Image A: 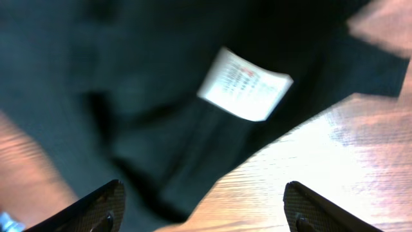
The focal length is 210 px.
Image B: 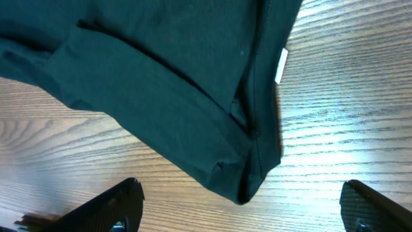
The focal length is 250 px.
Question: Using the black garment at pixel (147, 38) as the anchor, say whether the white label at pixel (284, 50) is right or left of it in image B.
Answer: right

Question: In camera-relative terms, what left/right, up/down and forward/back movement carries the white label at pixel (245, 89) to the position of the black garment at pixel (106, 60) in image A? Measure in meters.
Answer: left by 0.111 m, then up by 0.027 m, then forward by 0.020 m

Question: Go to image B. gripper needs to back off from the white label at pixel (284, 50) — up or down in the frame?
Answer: down

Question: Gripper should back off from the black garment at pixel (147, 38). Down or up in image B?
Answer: down

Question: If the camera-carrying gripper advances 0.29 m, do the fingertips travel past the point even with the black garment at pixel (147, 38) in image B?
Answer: yes

